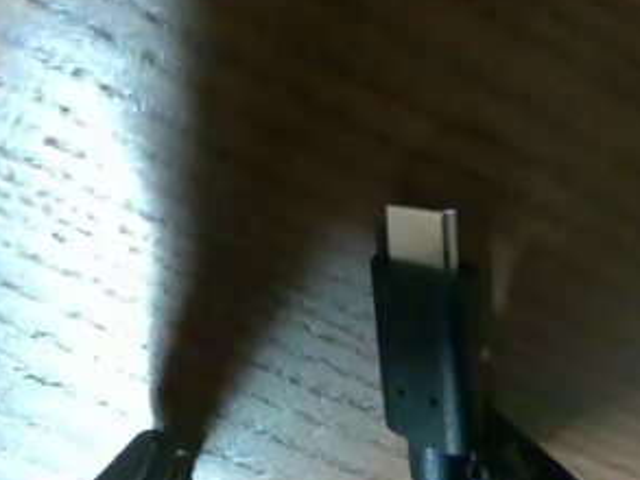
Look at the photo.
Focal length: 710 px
| the charger at 424,376 distance to camera | 0.086 m. |
| the spot at 564,306 depth estimate | 0.087 m. |
| camera proximity the spot at 468,31 vs the spot at 534,426 | The spot at 468,31. |
| the spot at 302,369 distance to camera | 0.093 m. |
| the spot at 160,103 distance to camera | 0.075 m. |
